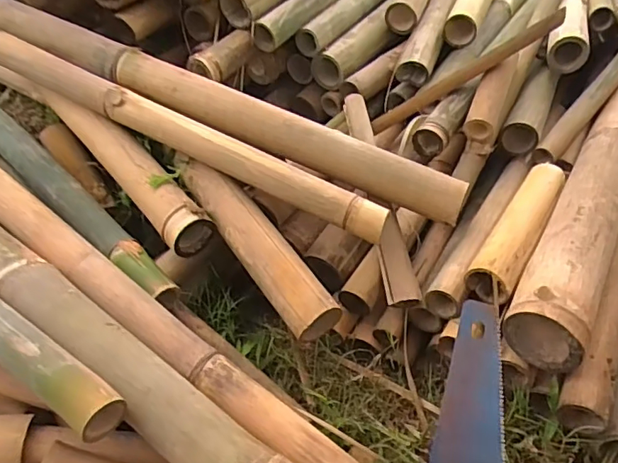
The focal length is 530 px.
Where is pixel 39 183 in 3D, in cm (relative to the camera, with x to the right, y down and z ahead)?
(-39.0, -7.0, 78.9)

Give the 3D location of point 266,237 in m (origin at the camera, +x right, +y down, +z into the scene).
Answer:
(-0.056, 0.008, 0.694)

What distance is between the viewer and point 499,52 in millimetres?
840

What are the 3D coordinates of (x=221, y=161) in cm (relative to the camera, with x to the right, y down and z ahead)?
(-12.2, -9.7, 74.8)

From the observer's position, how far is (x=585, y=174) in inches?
29.36

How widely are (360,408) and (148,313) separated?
29.1 cm

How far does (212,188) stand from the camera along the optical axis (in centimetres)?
75.6

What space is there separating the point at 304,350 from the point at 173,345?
224mm

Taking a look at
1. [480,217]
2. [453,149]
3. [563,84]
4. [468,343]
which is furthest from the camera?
[563,84]

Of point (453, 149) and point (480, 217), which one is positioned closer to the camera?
point (480, 217)

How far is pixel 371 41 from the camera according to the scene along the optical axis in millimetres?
991

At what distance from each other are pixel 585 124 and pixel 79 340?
839mm

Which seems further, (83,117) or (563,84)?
(563,84)

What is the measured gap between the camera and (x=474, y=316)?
0.52m

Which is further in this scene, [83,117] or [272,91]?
[272,91]

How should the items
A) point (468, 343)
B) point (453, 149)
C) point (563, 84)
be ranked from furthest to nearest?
point (563, 84), point (453, 149), point (468, 343)

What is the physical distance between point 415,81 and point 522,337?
525mm

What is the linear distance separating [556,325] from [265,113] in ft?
1.56

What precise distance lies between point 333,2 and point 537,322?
702 millimetres

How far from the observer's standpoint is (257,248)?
2.246 ft

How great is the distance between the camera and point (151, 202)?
2.431 ft

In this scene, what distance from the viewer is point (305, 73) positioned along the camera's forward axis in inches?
40.64

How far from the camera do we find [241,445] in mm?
503
